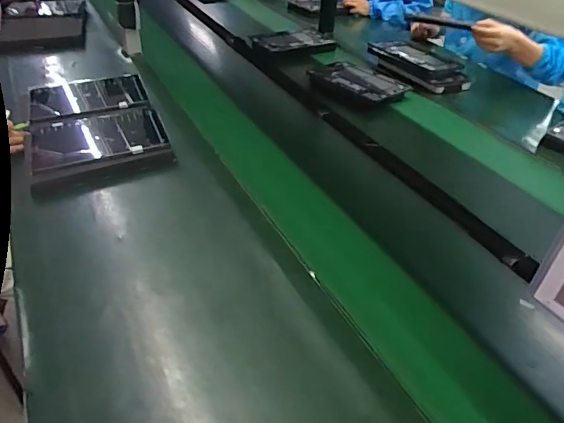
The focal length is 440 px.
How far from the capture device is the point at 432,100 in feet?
4.335

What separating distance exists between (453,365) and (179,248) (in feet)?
1.436

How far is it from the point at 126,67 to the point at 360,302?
0.906 meters

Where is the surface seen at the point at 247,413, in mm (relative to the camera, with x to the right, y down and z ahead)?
(-40, 230, 503)

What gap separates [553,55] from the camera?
4.778 ft

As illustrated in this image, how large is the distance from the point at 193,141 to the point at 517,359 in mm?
701

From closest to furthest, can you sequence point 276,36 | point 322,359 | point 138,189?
1. point 322,359
2. point 138,189
3. point 276,36

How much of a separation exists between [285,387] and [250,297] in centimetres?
14.7

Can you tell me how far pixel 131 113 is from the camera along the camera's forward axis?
36.63 inches

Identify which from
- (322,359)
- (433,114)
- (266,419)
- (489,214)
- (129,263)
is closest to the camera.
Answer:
(266,419)

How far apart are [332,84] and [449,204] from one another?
0.542m

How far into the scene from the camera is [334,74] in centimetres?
129.9

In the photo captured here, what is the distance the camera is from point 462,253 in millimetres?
750

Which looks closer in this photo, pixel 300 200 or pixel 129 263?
pixel 129 263

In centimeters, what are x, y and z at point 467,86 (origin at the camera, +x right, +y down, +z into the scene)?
(59.0, -39.8, 140.7)

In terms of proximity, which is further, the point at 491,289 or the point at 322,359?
the point at 491,289

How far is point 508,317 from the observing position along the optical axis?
0.641 m

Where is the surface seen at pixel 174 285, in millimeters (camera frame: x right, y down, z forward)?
(-157, 108, 644)

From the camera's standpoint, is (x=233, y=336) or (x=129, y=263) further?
(x=129, y=263)

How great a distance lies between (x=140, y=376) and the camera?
0.523 metres

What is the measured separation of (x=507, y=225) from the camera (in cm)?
94.3

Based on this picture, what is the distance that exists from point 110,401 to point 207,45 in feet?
3.950

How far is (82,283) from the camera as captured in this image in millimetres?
616
